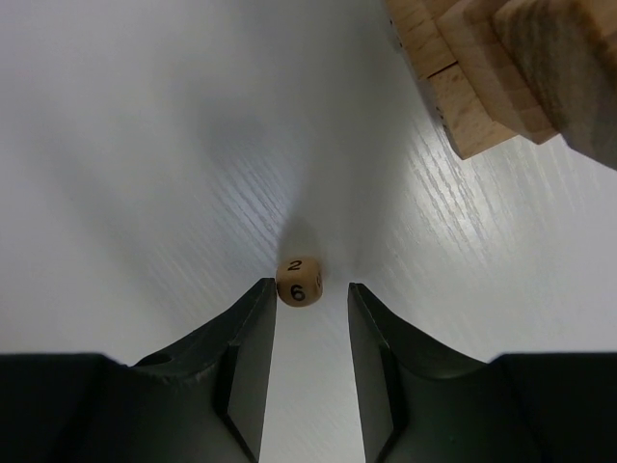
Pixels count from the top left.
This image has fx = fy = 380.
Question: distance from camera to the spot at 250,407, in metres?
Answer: Looks like 0.094 metres.

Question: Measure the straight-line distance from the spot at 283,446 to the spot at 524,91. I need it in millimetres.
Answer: Roughly 207 millimetres.

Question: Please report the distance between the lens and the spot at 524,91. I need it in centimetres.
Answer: It's roughly 6.8 centimetres from the lens.

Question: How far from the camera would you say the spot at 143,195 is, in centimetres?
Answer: I'd estimate 15.1 centimetres.

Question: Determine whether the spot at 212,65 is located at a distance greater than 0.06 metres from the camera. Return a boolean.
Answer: true

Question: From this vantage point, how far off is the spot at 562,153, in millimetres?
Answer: I'd estimate 126 millimetres.

